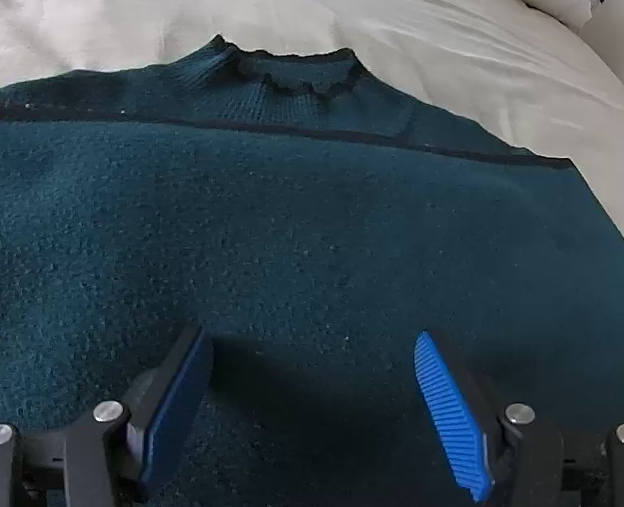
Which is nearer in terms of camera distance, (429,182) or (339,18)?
(429,182)

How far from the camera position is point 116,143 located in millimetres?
146

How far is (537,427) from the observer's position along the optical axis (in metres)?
0.068

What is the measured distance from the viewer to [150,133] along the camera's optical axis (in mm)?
154

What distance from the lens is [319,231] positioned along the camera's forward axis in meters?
0.158

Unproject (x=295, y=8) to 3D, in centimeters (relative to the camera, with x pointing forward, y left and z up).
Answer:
(30.7, 1.4, 21.5)

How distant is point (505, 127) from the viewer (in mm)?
315

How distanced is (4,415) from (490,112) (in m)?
0.387

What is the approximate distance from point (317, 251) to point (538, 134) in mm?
310

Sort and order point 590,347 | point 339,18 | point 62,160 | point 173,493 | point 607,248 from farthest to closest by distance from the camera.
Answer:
point 339,18, point 607,248, point 590,347, point 62,160, point 173,493

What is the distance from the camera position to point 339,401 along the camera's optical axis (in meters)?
0.126

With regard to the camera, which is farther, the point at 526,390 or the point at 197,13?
the point at 197,13

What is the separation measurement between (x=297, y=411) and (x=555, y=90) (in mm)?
552

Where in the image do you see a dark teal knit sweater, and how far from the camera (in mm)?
[205, 246], 138 mm

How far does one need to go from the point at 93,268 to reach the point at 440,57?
363mm

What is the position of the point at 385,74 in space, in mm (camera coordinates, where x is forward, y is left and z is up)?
(284, -57, 137)

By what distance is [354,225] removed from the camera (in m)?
0.165

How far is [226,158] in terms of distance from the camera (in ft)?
0.524
